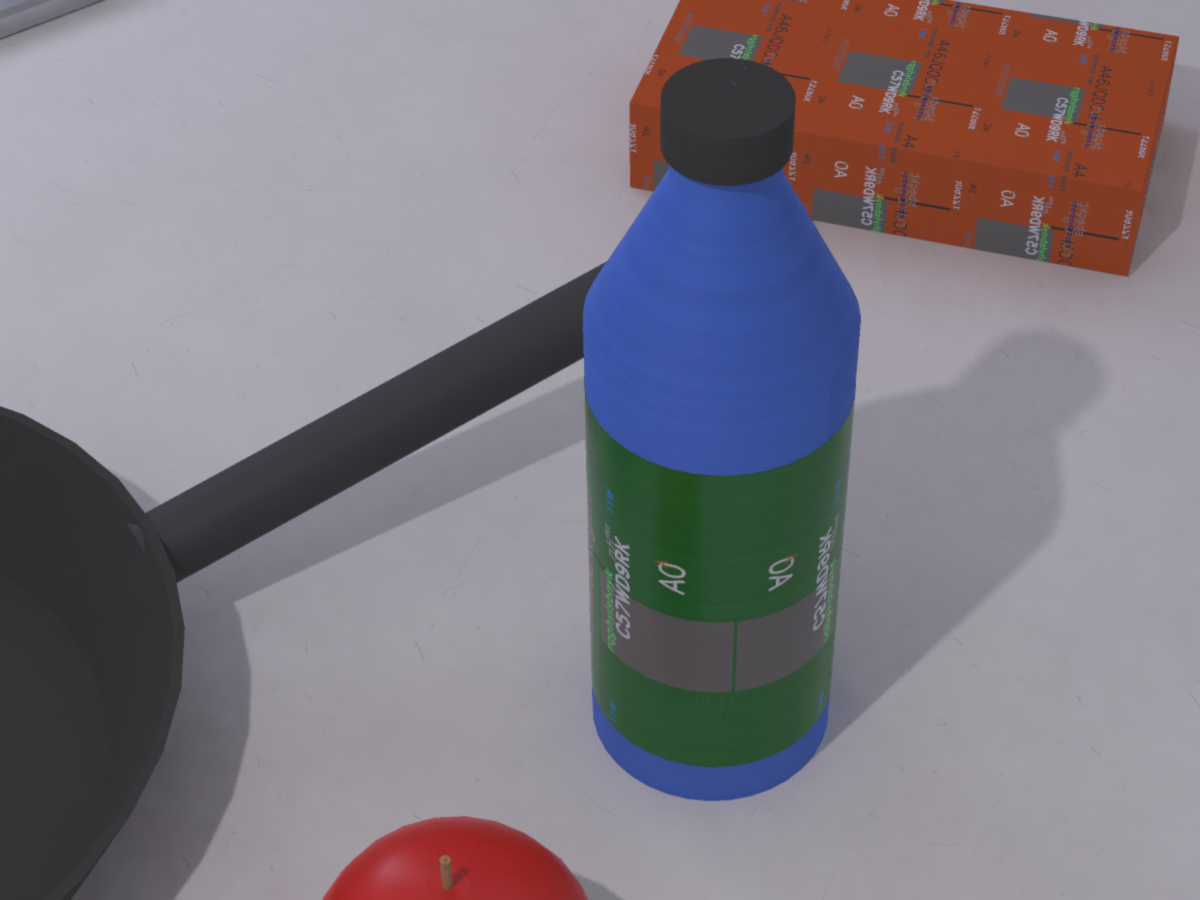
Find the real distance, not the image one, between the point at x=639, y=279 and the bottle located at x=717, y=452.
4.5 cm

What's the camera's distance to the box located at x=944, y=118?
81.4 cm

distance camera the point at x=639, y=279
55.6 cm

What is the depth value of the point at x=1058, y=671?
69.0 cm

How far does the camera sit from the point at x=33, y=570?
71.0 cm

